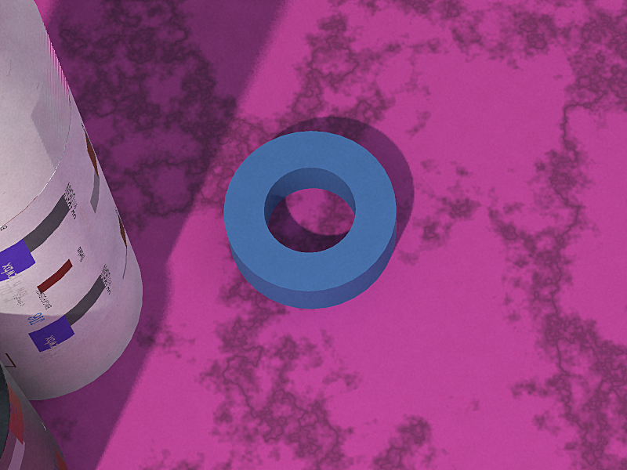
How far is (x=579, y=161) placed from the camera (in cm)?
64.8

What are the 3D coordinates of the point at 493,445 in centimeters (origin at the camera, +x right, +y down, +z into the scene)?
(6.1, 7.2, 61.2)

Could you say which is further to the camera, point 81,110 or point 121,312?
point 81,110

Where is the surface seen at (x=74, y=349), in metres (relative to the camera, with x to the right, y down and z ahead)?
(-0.079, 0.038, 0.592)

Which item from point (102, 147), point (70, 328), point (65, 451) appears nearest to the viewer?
point (70, 328)

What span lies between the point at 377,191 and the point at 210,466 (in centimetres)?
11.1

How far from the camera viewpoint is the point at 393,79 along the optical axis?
663 millimetres

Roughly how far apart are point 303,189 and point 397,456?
10.4 cm

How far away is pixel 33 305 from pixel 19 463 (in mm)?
48

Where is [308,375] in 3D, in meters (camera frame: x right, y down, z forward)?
(-0.002, 0.049, 0.624)

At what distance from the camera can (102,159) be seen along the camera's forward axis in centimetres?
65.7

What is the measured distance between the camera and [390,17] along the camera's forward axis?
672mm

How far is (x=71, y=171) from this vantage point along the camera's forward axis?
50.5 centimetres

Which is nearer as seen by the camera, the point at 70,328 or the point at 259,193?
the point at 70,328

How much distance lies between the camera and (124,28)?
0.676 m

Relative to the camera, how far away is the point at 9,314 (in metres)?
0.542

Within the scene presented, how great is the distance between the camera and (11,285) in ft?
1.714

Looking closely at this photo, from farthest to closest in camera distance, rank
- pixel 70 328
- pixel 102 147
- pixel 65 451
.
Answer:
pixel 102 147 → pixel 65 451 → pixel 70 328

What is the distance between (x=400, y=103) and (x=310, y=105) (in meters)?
0.033

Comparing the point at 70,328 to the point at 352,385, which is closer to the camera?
the point at 70,328

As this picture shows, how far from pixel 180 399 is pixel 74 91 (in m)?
0.127

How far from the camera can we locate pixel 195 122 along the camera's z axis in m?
0.660

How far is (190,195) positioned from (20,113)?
0.649 ft
